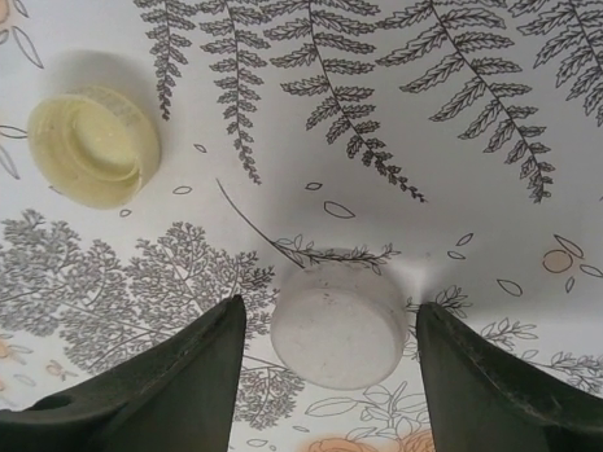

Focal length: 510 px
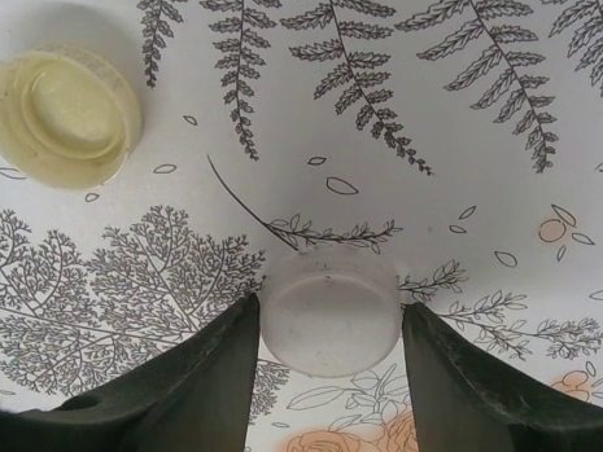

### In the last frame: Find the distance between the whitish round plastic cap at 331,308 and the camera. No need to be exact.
0.14 m or so.

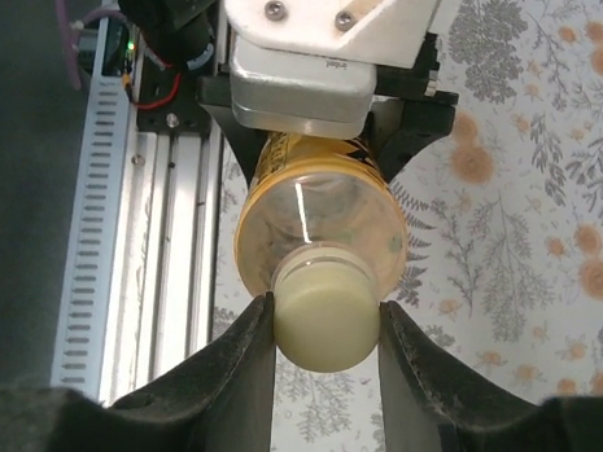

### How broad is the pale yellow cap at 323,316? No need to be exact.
I'd estimate 0.03 m.

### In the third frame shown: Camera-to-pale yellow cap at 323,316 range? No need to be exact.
Somewhere near 0.14 m.

